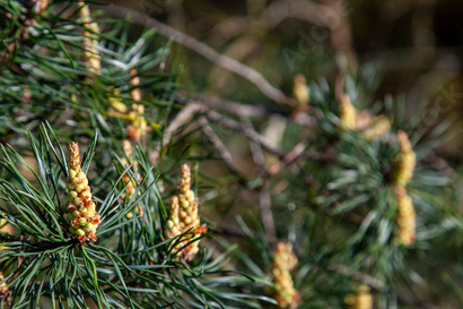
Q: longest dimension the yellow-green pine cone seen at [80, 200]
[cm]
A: Lengthwise, the yellow-green pine cone seen at [80, 200] comes in at around 3.7 centimeters.
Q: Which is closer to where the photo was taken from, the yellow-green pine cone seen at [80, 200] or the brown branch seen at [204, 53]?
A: Checking the yellow-green pine cone seen at [80, 200] against the brown branch seen at [204, 53], the one with less depth is the yellow-green pine cone.
